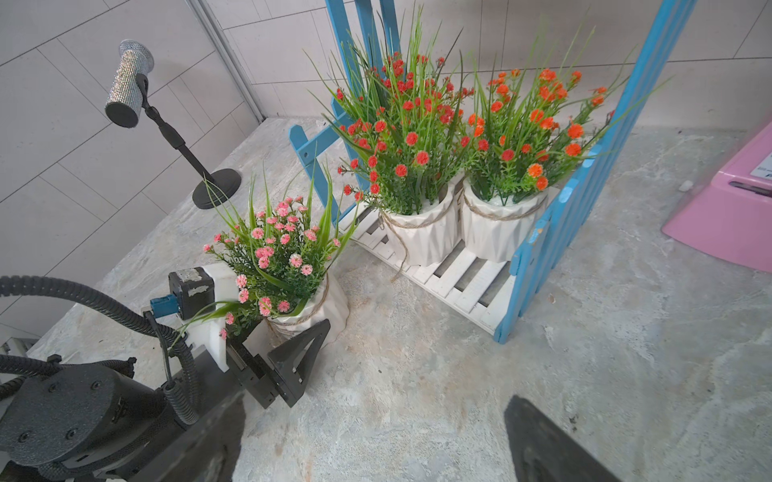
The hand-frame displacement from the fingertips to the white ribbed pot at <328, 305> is 58 mm left, 106 mm down and 195 mm forward.
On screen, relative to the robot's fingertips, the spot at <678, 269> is higher.
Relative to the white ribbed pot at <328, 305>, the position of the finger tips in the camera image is lower.
